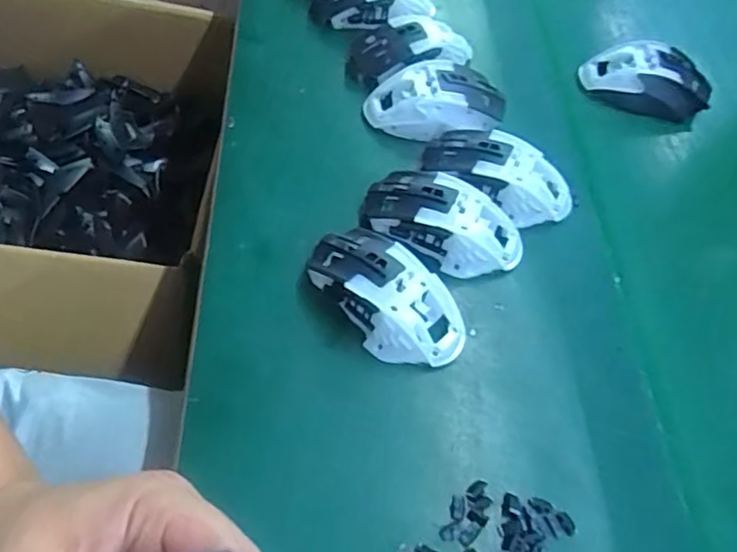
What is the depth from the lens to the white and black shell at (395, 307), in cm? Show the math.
Edge pixels: (329, 234), (443, 368)
Physical size parallel to the image plane ≈ 11.8 cm
Apparent size = sqrt((443 - 329)^2 + (368 - 234)^2) = 176 px
Focal length ≈ 620 px
Distance from the camera = focal length * physical size / apparent size = 620 * 11.8 / 176 = 41.6 cm
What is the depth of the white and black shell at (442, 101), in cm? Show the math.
Edge pixels: (363, 117), (501, 93)
Physical size parallel to the image plane ≈ 11.8 cm
Apparent size = sqrt((501 - 363)^2 + (117 - 93)^2) = 140 px
Distance from the camera = focal length * physical size / apparent size = 620 * 11.8 / 140 = 52.3 cm
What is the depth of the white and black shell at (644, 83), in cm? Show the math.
Edge pixels: (578, 69), (710, 105)
Physical size parallel to the image plane ≈ 12.4 cm
Apparent size = sqrt((710 - 578)^2 + (105 - 69)^2) = 137 px
Distance from the camera = focal length * physical size / apparent size = 620 * 12.4 / 137 = 56.1 cm
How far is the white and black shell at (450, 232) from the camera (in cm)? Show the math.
Edge pixels: (375, 182), (516, 267)
Physical size parallel to the image plane ≈ 12.0 cm
Apparent size = sqrt((516 - 375)^2 + (267 - 182)^2) = 165 px
Distance from the camera = focal length * physical size / apparent size = 620 * 12.0 / 165 = 45.1 cm
